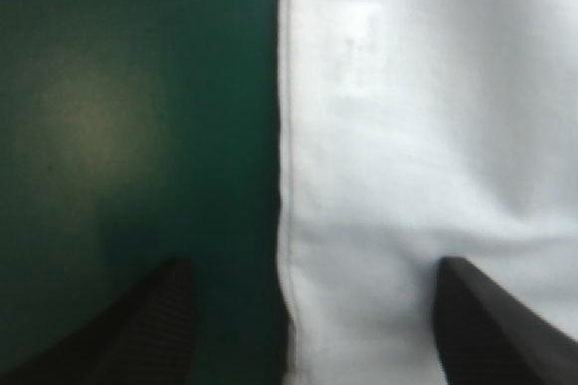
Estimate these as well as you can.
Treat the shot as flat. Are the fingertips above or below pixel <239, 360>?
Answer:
In the shot, the fingertips are above pixel <239, 360>.
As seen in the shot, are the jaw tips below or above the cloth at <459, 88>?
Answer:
In the shot, the jaw tips are below the cloth at <459, 88>.
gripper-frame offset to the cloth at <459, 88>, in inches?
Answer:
Head 1.3 in to the right, 1.9 in up and 0.5 in forward.
